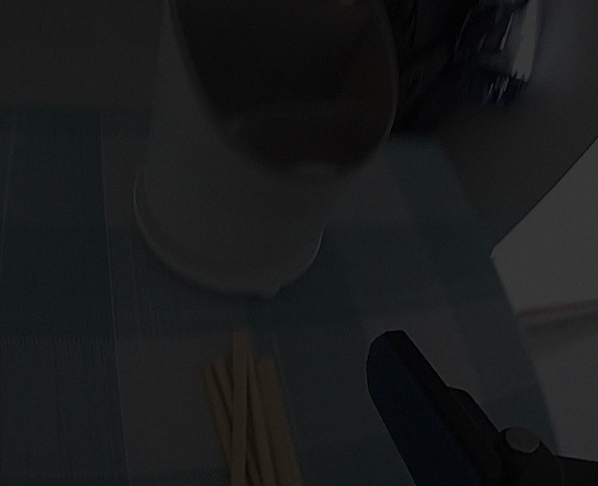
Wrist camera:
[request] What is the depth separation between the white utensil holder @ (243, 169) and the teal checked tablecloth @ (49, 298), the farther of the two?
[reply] about 1.4 inches
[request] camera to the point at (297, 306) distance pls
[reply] about 11.4 inches
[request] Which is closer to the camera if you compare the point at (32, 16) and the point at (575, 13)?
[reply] the point at (575, 13)
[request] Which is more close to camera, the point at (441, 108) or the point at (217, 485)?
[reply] the point at (217, 485)
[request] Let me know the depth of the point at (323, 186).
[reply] about 8.2 inches
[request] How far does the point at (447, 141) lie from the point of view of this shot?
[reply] about 23.6 inches
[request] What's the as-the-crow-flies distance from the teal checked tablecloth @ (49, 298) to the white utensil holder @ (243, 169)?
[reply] about 4.9 inches
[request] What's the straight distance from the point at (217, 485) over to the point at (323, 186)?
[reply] about 5.7 inches
